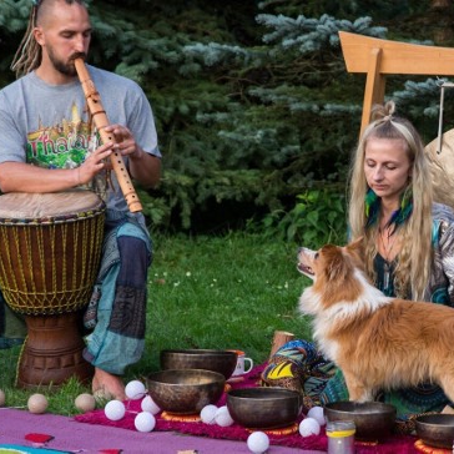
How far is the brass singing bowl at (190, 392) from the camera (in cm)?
464.5
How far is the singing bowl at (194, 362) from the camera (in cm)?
511.7
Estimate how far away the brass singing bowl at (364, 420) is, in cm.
430.9
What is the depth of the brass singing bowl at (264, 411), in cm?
442.6
